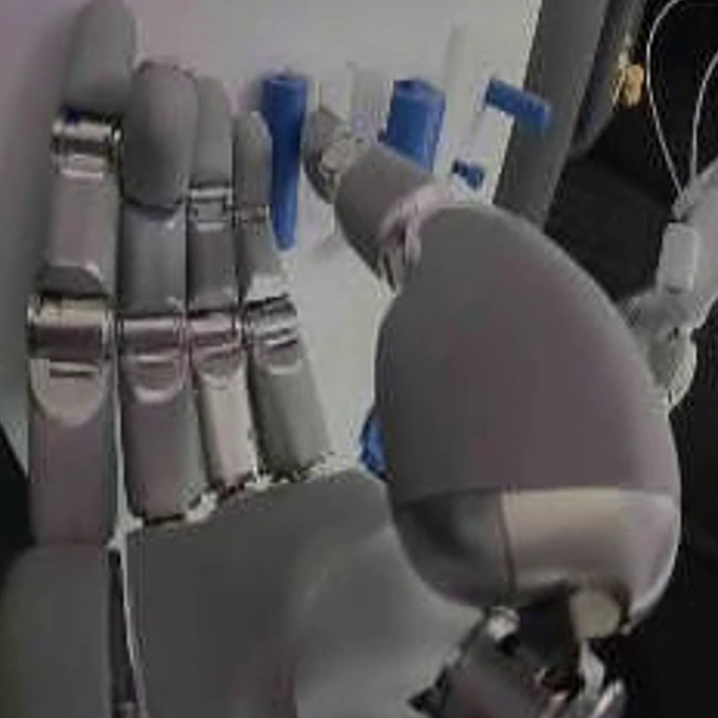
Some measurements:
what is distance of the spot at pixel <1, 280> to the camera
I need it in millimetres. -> around 80 mm
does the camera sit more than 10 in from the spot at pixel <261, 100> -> nope
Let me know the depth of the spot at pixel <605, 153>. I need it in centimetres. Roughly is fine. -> around 240 cm
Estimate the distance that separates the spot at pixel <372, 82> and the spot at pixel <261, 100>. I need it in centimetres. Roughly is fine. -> around 6 cm
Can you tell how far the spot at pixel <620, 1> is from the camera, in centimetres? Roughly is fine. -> around 102 cm
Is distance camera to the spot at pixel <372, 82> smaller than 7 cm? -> nope
